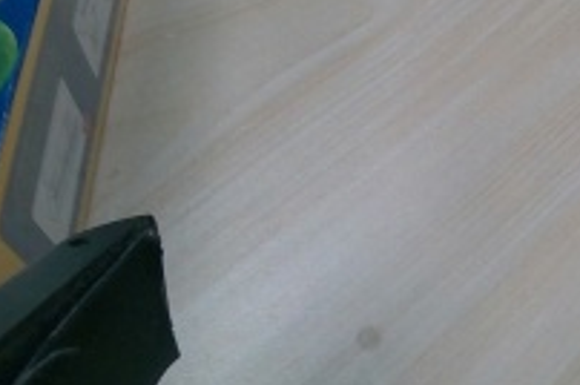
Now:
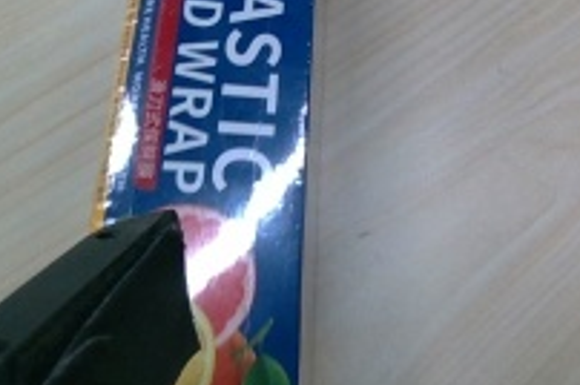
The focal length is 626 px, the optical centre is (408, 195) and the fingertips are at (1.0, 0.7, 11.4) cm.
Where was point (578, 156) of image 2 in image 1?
out of view
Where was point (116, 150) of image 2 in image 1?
out of view
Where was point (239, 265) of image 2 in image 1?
out of view
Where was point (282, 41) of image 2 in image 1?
out of view
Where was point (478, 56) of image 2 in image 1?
out of view
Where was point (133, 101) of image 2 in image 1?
out of view
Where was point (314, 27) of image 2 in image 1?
out of view
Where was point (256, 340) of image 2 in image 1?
out of view
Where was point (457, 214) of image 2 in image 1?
[270, 22]
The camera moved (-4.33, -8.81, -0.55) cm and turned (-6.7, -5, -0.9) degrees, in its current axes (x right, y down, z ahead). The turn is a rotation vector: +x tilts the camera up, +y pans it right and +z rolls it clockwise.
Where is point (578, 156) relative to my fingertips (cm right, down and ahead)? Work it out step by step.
In image 1: out of view, so can't triangulate
Depth ≈ 21.9 cm
Right of the camera = (x - centre x) * depth / focal length = (578 - 408) * 21.9 / 626 = 5.9 cm
Down from the camera = (y - centre y) * depth / focal length = (156 - 195) * 21.9 / 626 = -1.4 cm
From the fingertips = (right, down, depth) - fingertips = (5.9, -1.4, 21.9) - (1.0, 0.7, 11.4) = (4.9, -2.1, 10.5) cm
Between the fingers? no
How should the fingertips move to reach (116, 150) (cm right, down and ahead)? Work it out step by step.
In image 1: out of view, so can't triangulate
Depth ≈ 14.7 cm
Right of the camera = (x - centre x) * depth / focal length = (116 - 408) * 14.7 / 626 = -6.9 cm
Down from the camera = (y - centre y) * depth / focal length = (150 - 195) * 14.7 / 626 = -1.1 cm
From the fingertips = (right, down, depth) - fingertips = (-6.9, -1.1, 14.7) - (1.0, 0.7, 11.4) = (-7.9, -1.8, 3.3) cm
Between the fingers? no
